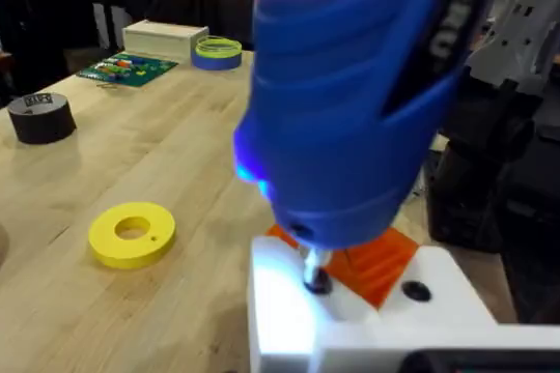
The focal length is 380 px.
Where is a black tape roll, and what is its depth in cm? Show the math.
Location: (40, 117)
Opposite edges: (14, 126), (69, 110)
Size in the image = sqrt((69 - 14)^2 + (126 - 110)^2) = 57 px
Actual size ≈ 8.2 cm
Depth = focal length * actual size / size in the image = 380 * 8.2 / 57 = 54.7 cm
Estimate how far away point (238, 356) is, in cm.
30.4
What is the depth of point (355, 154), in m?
0.088
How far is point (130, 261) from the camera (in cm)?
37.0
